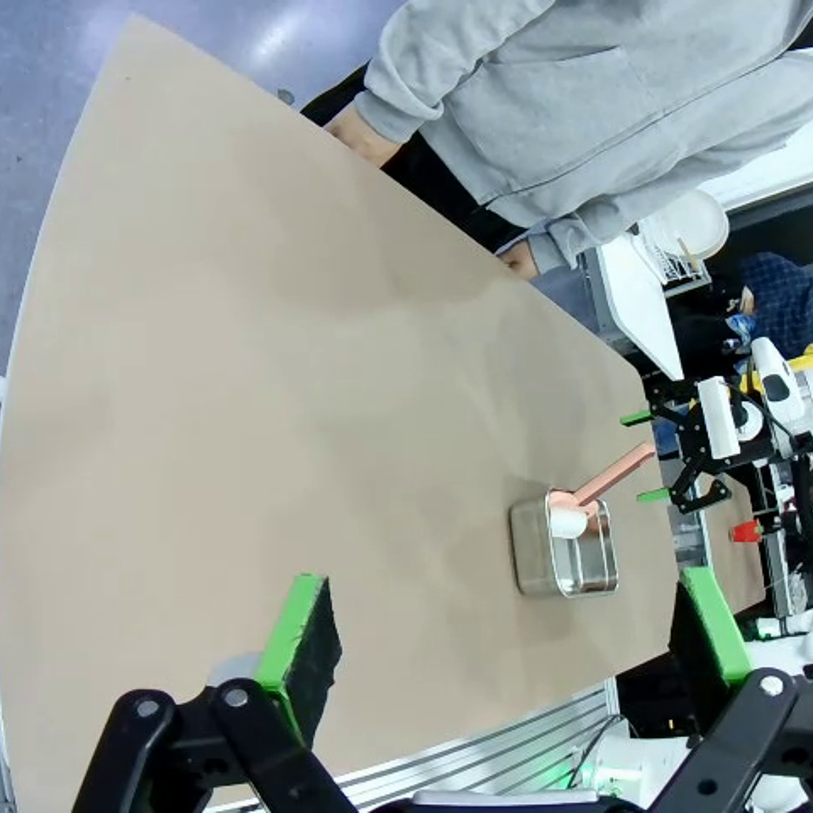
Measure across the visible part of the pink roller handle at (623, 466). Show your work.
Real size ≈ 11.5 cm
Edges: (576, 502), (652, 445)
Size in the image = sqrt((652 - 576)^2 + (502 - 445)^2) = 95 px
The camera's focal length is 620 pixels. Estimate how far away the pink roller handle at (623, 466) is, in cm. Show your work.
Distance from the camera = focal length * real size / size in the image = 620 * 11.5 / 95 = 75.1 cm
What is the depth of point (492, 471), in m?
0.684
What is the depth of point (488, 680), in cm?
56.8
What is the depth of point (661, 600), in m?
1.066
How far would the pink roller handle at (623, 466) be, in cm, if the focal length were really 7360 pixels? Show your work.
Distance from the camera = focal length * real size / size in the image = 7360 * 11.5 / 95 = 890.9 cm
